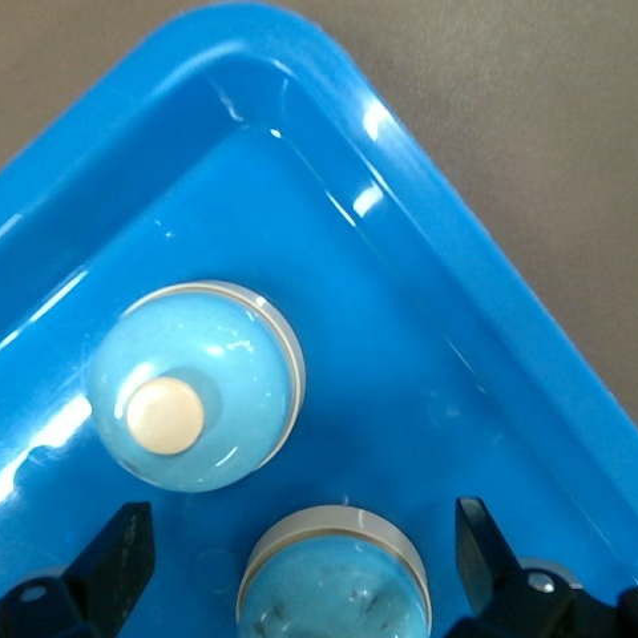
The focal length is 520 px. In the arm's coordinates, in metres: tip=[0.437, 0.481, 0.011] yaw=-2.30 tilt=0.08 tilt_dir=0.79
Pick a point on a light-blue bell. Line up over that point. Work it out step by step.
Light-blue bell: at (332, 585)
Spot straight below the gripper: (308, 491)
Error right in the image ≈ 0.011 m
Error up in the image ≈ -0.014 m
Image right, in the arm's axes = (cos(yaw), sin(yaw)) = (cos(-2.30), sin(-2.30)) = (-0.666, -0.746)
Image up, in the arm's axes = (-sin(yaw), cos(yaw)) = (0.746, -0.666)
Move = error right · image right + error up · image up = 0.011 · (-0.666, -0.746) + (-0.014) · (0.746, -0.666) = (-0.018, 0.001) m
Target = tip + move = (0.437, 0.481) + (-0.018, 0.001) = (0.419, 0.482) m
Length of the move = √((-0.018)² + 0.001²) = 0.018 m
Lined up before the move (within 0.02 m)? 0.018 < 0.02, so yes
